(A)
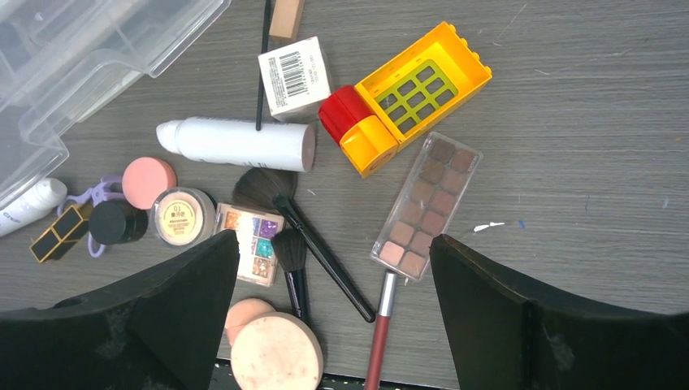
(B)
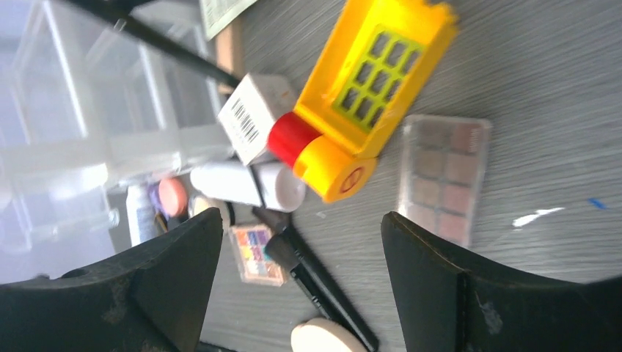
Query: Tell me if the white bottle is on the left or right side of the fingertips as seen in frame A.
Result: Left.
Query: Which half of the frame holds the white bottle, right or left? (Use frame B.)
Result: Left.
